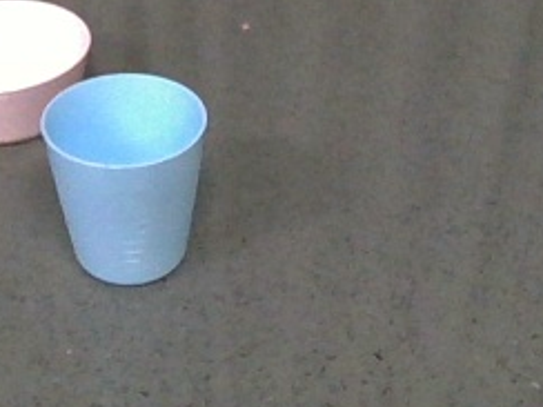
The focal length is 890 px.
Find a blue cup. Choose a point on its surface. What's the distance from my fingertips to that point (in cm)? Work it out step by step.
Where the fingertips would meet: at (232, 327), depth ≈ 10.0 cm
Blue cup: at (121, 130), depth ≈ 44.9 cm
Forward = object depth − fingertip depth = 44.9 − 10.0 = 34.9 cm
Right of the fingertips ≈ -2.9 cm
Down from the fingertips ≈ -2.2 cm
Straight-line distance = √(forward² + right² + down²) = √(34.9² + (-2.9)² + (-2.2)²) = 35.1 cm
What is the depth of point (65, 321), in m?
0.412
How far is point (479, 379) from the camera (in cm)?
38.0
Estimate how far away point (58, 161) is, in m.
0.394
